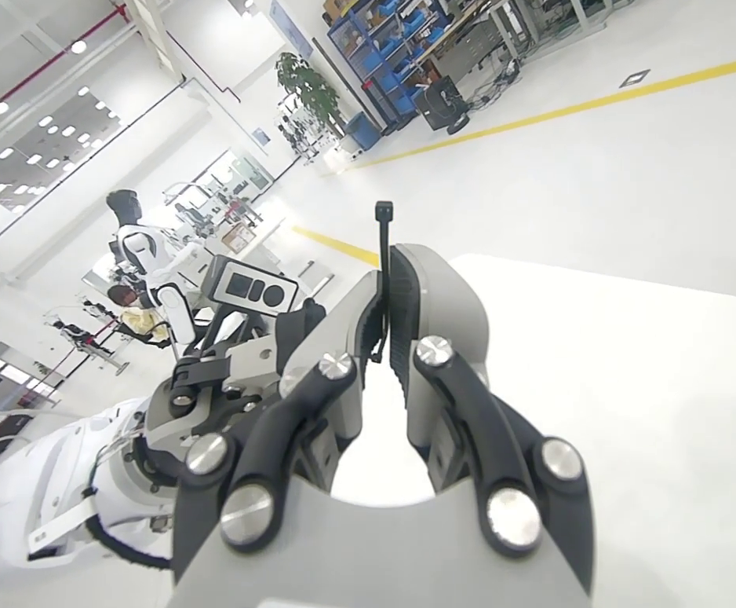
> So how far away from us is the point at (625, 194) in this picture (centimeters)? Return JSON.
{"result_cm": 135.6}
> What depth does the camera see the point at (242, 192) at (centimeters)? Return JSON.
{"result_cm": 691.6}
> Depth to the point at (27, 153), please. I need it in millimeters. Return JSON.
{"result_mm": 6469}
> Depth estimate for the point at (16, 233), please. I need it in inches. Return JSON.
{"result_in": 257.2}
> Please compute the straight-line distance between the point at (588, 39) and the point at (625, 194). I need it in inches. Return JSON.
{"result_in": 87.1}
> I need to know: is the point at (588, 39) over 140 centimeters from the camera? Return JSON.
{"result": true}
